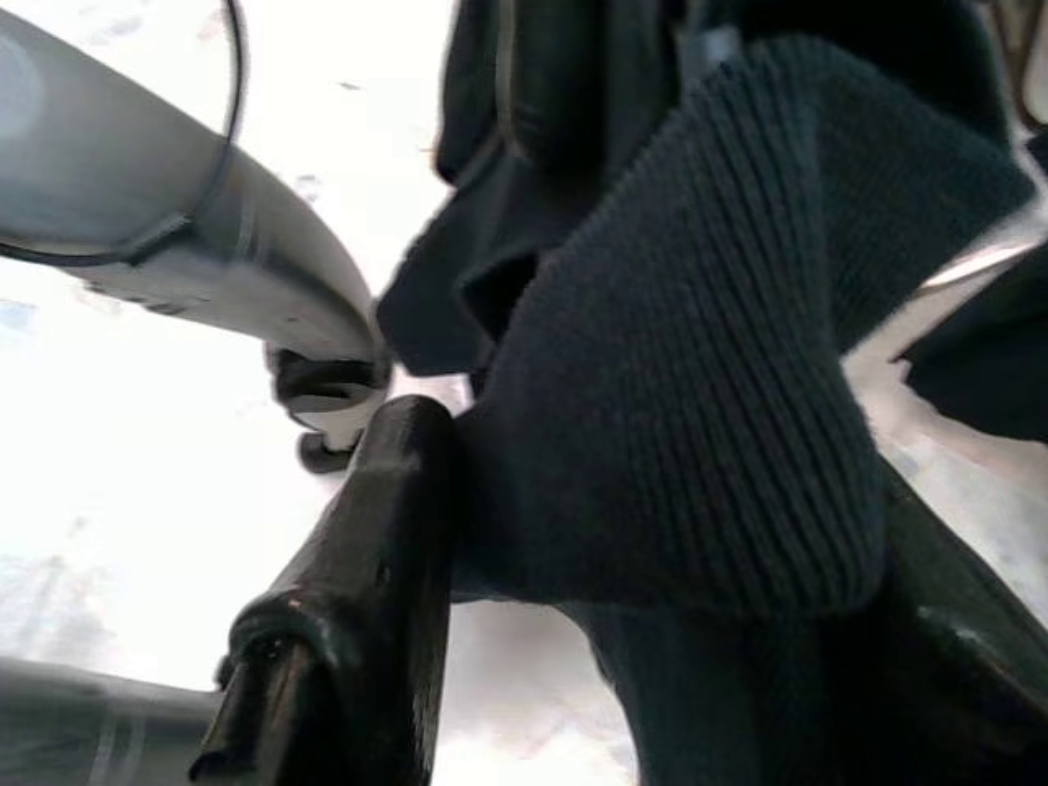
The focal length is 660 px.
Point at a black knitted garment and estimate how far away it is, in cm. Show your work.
Position in the image: (672, 449)
Edges: (631, 603), (845, 52)
Size in pixels = sqrt((845 - 631)**2 + (603 - 52)**2) = 591 px
Physical size ~ 5.3 cm
Distance from the camera = focal length * physical size / size in pixels = 660 * 5.3 / 591 = 5.9 cm
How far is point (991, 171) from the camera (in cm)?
6.3
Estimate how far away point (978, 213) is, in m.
0.065
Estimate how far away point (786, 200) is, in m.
0.056
